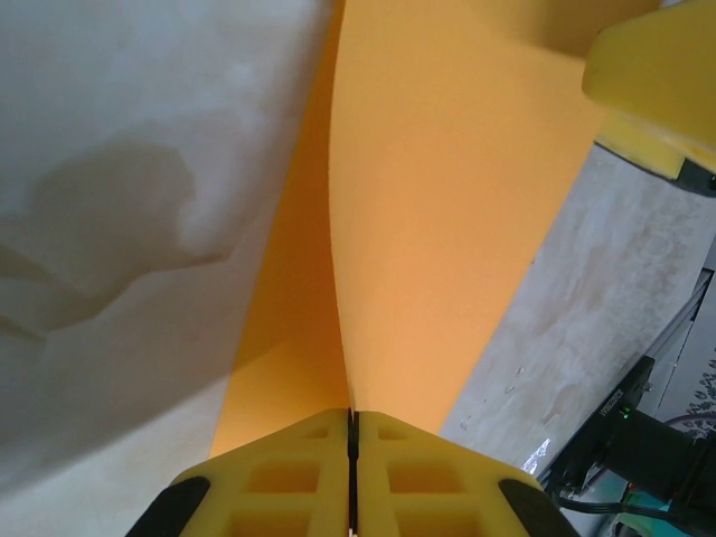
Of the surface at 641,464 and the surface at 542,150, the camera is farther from the surface at 641,464.
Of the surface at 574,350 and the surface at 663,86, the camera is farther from the surface at 574,350.
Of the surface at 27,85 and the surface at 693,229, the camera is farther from the surface at 693,229.
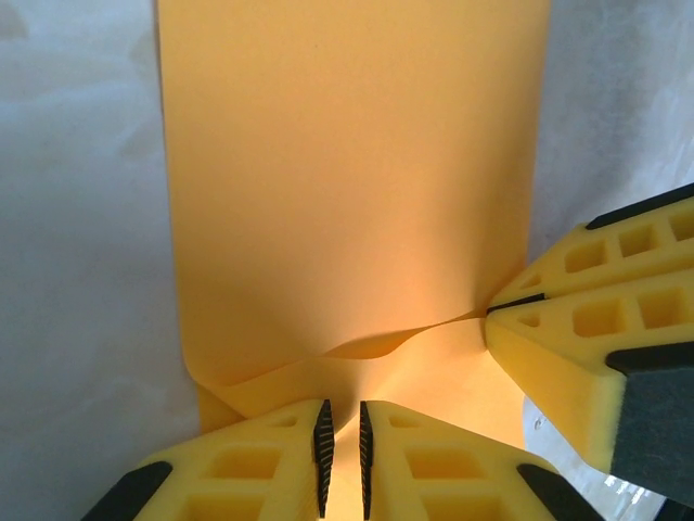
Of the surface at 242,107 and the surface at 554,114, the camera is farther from the surface at 554,114.
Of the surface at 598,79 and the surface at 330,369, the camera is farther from the surface at 598,79.
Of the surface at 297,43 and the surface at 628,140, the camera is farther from the surface at 628,140.
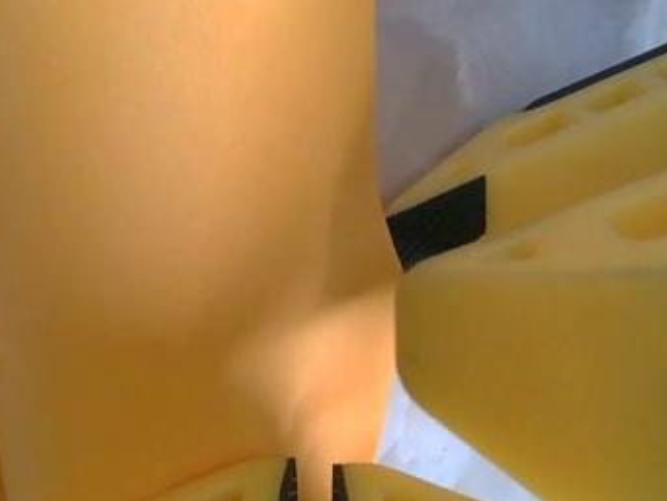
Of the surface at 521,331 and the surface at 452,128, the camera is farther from the surface at 452,128.
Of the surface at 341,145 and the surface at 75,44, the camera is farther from the surface at 341,145.
